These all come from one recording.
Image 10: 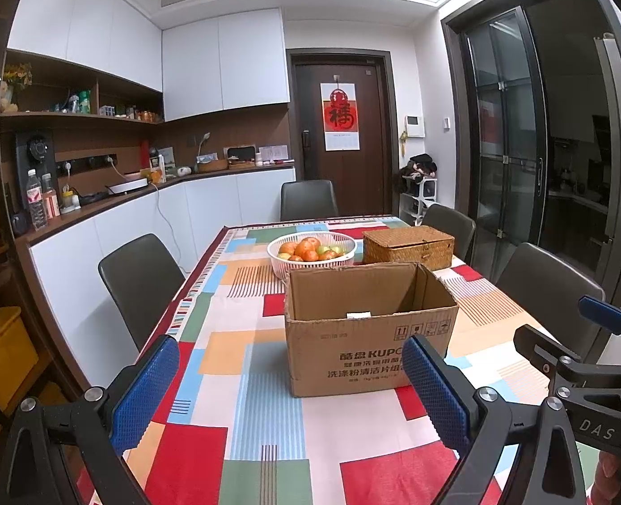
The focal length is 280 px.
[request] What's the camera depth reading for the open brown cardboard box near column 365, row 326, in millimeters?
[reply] 323 millimetres
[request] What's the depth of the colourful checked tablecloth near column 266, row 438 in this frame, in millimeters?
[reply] 306 millimetres
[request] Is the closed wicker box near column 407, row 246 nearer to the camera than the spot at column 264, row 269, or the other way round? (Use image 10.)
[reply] the closed wicker box near column 407, row 246
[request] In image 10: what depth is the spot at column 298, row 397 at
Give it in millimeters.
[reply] 377 millimetres
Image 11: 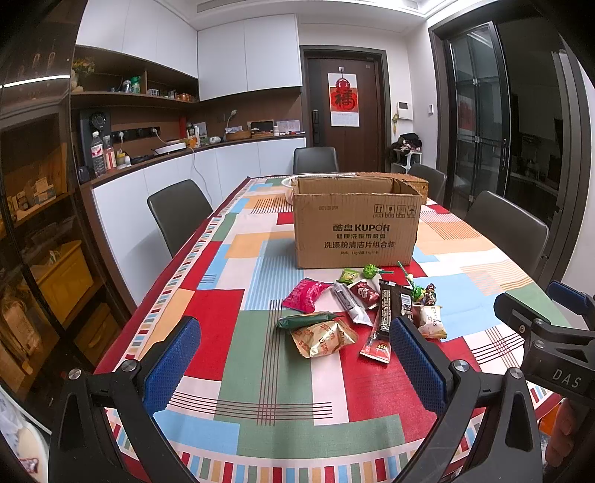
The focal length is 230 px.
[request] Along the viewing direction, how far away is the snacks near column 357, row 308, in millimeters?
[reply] 318 millimetres
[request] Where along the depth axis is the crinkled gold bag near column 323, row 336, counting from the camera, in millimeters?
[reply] 254 millimetres
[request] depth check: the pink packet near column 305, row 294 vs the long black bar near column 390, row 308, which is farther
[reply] the pink packet
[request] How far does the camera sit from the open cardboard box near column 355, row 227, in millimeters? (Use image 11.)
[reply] 390 millimetres
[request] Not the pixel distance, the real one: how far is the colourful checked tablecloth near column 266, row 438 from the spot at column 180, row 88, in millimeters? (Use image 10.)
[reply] 2301 millimetres
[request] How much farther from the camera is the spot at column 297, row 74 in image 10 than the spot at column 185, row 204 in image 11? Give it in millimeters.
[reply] 1225 millimetres
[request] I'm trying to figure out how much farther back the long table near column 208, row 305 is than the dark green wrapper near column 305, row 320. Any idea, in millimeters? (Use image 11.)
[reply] 84 millimetres
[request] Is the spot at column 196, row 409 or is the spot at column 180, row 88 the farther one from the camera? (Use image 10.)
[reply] the spot at column 180, row 88
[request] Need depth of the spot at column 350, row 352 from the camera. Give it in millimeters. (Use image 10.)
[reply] 339 millimetres
